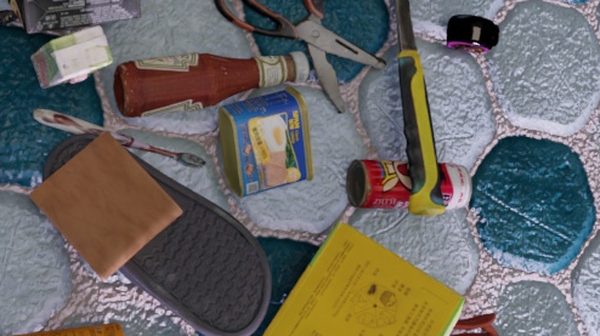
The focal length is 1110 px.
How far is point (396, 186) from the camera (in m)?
1.215
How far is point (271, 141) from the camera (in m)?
1.145
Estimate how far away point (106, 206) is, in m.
1.071
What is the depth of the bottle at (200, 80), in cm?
117.2
